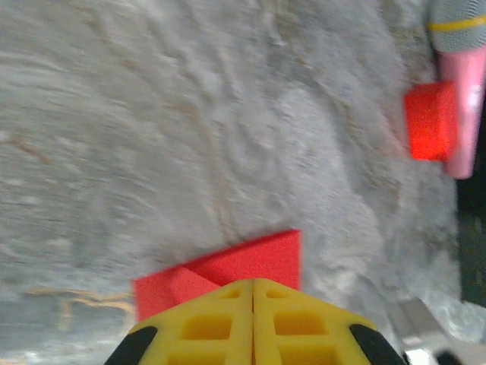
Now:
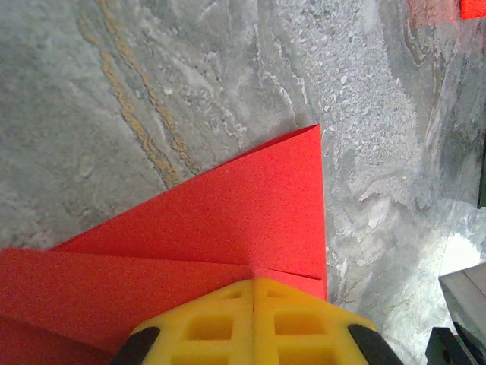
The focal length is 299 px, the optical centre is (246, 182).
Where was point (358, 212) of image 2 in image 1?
[328, 276]
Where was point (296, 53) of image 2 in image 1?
[291, 184]
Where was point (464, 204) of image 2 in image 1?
[441, 295]
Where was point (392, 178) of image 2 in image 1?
[358, 257]
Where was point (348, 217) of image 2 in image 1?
[320, 278]
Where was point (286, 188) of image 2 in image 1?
[279, 250]
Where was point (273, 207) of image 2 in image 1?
[271, 259]
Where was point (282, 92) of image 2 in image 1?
[282, 202]
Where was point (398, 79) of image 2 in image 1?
[359, 195]
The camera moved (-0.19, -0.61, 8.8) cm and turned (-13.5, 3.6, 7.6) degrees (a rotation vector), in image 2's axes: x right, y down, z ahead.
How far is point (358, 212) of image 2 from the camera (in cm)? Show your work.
Same point in image 1: (328, 276)
Lens distortion: small
Corrected for the turn = (328, 276) rotated by (13.5, -3.6, -7.6) degrees = (312, 192)
Disparity in x = 312 - 358 = -46 px
Pixels from centre = 312 - 246 = 66 px
Depth = (focal length * move right - pixels from centre * move ahead) / disparity = (299 * (-0.19) - 66 * 8.8) / (-46) = (-56.81 - 580.8) / (-46) = -637.61 / (-46) = 13.9 cm
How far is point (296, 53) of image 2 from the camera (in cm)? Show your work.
Same point in image 1: (291, 184)
Lens distortion: small
Corrected for the turn = (291, 184) rotated by (13.5, -3.6, -7.6) degrees = (268, 108)
Disparity in y = 108 - 53 = 55 px
Pixels from centre = 108 - 182 = -74 px
Depth = (focal length * move down - pixels from centre * move ahead) / disparity = (299 * (-0.61) - (-74) * 8.8) / 55 = (-182.39 - (-651.2)) / 55 = 468.81 / 55 = 8.5 cm
